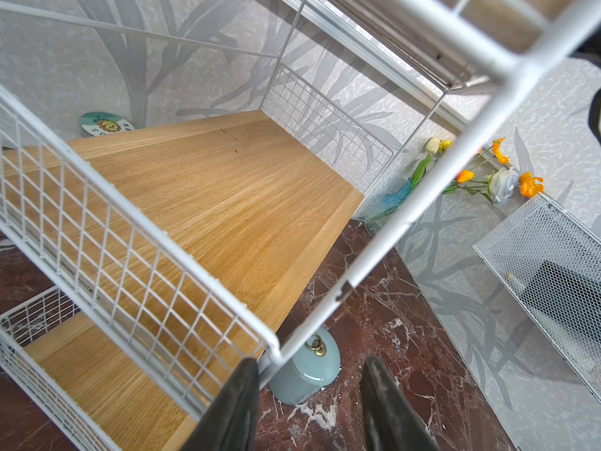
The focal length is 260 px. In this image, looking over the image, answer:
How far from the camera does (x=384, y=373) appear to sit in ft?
0.27

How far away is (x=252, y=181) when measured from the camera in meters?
0.26

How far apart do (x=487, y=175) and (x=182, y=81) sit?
0.75 meters

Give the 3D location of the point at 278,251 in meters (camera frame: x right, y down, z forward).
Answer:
(-0.017, 0.020, 0.220)

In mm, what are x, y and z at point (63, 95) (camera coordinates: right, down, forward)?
(-381, -197, 438)

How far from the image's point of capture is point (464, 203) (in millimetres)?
791

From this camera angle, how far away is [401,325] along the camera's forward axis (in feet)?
2.09

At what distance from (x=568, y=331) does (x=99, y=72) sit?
950 mm

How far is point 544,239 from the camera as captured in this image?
56.4 cm

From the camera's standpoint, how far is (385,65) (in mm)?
529

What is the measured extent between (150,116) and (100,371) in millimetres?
397

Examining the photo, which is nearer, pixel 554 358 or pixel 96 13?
pixel 96 13

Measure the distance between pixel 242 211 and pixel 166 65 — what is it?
37.5 centimetres

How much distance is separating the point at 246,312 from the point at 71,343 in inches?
13.30

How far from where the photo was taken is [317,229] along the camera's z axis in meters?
0.27

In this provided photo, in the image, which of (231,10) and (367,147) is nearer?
(231,10)

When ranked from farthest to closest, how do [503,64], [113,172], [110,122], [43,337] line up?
[110,122] → [43,337] → [113,172] → [503,64]

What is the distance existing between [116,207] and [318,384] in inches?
12.92

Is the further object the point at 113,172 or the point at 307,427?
the point at 307,427

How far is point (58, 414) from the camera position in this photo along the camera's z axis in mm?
276

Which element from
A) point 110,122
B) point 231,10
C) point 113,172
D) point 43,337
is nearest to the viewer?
point 113,172

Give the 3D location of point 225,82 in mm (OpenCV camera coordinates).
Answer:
(-140, -253, 500)

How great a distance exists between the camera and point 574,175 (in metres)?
0.59
